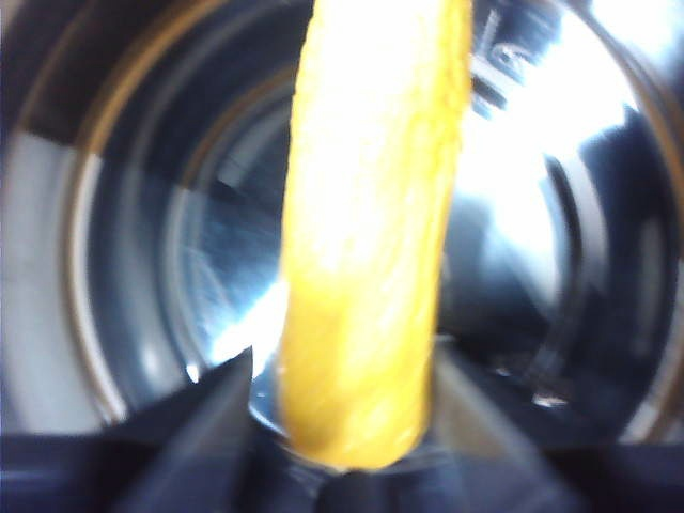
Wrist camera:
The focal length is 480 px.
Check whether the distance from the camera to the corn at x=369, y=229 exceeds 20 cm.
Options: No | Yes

No

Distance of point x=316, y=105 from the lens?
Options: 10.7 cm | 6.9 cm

10.7 cm

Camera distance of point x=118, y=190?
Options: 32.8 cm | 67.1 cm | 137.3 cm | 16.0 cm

16.0 cm

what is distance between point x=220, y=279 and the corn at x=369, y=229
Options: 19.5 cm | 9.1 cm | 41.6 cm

9.1 cm

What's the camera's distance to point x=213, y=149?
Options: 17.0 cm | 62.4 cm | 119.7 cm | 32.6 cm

17.0 cm

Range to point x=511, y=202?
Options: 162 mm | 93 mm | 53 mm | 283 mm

162 mm

